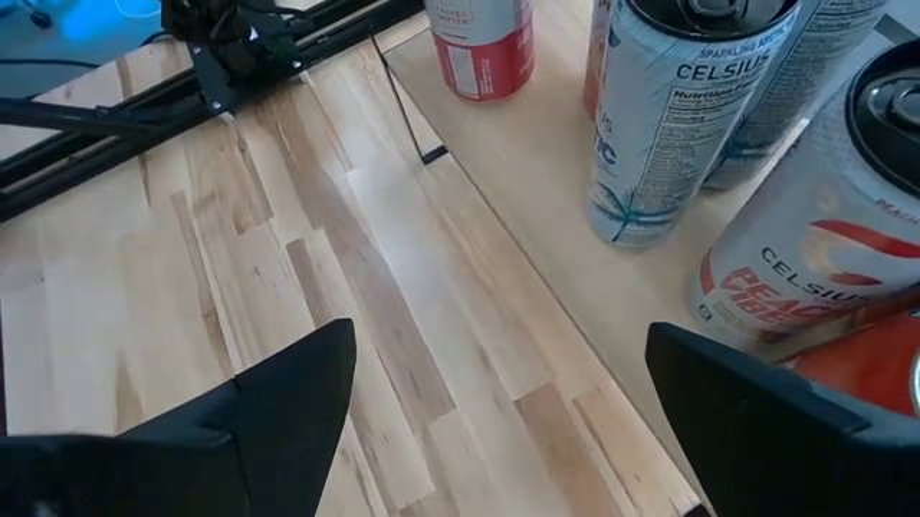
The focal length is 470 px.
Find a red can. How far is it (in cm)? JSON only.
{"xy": [480, 28], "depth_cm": 26.9}
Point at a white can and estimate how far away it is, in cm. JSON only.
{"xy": [692, 48], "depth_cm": 14.0}
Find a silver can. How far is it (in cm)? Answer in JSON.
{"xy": [835, 22], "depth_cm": 17.1}
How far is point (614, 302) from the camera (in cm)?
26.6
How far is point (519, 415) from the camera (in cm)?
39.0
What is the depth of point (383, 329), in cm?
43.8
